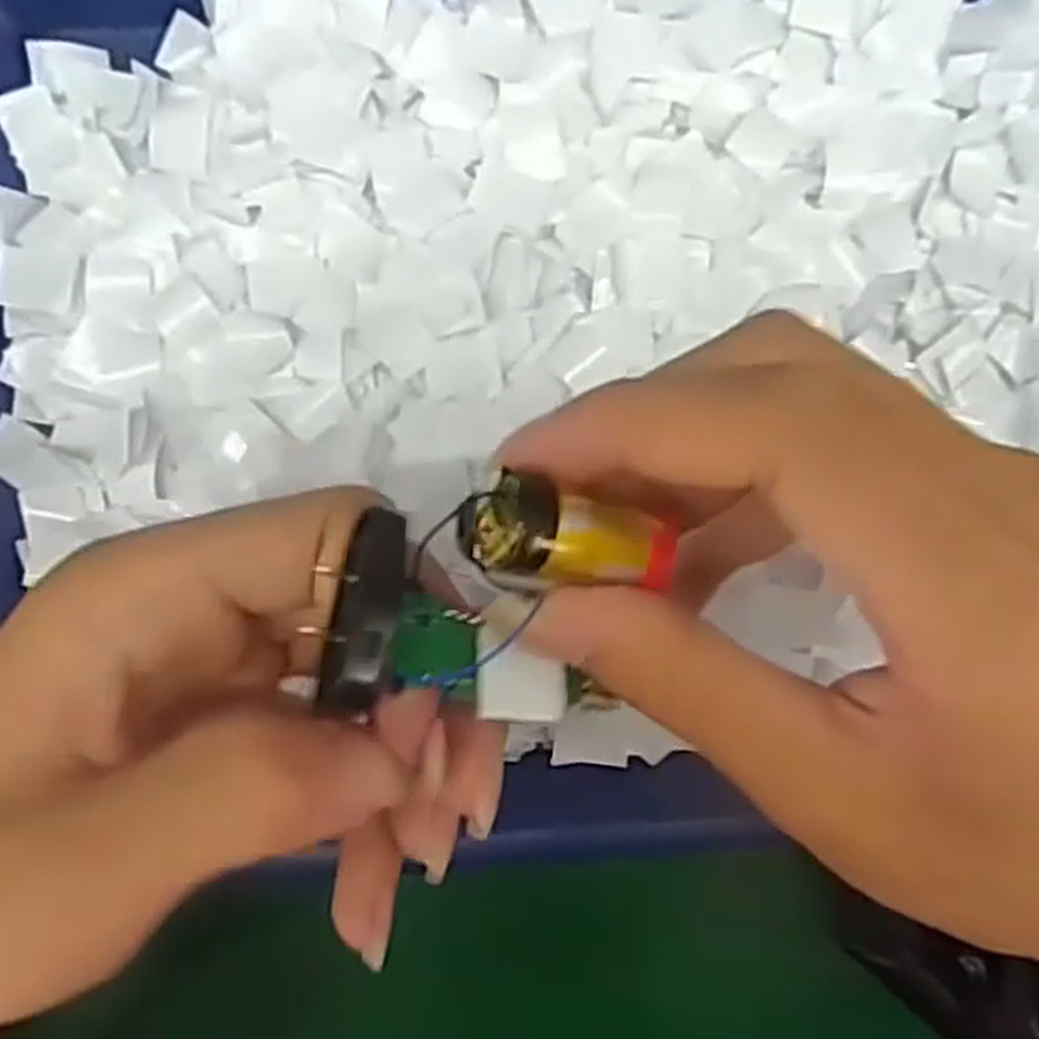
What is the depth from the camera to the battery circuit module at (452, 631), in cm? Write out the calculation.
Edges: (336, 584), (670, 584)
Physical size across the line of sight ≈ 5.3 cm
Size in pixels = 670 − 336 = 334 px
Focal length ≈ 1030 px
Distance = focal length × physical size ÷ size in pixels = 1030 × 5.3 ÷ 334 = 16.3 cm
